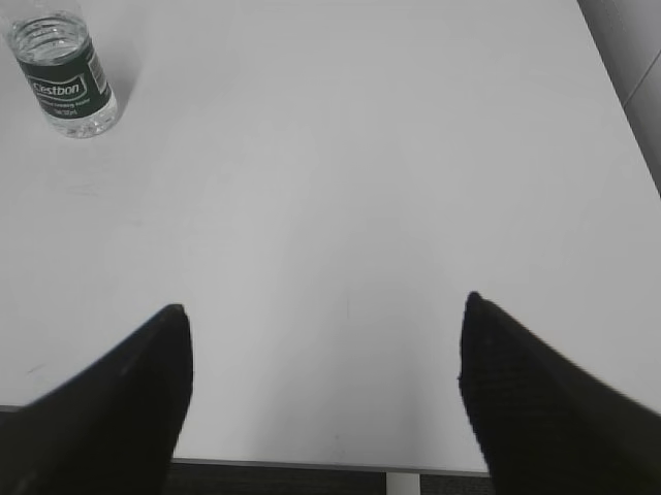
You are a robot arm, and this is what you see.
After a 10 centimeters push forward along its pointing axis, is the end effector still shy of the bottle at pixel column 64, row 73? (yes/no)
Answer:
yes
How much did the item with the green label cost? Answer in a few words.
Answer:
Can't tell from the photo.
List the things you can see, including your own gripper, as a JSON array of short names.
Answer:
["water bottle", "white table", "black gripper fingers"]
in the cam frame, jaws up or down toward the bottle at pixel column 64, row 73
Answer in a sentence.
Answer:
Head up to aim at the bottle at pixel column 64, row 73.
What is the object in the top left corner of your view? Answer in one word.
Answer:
Bottle
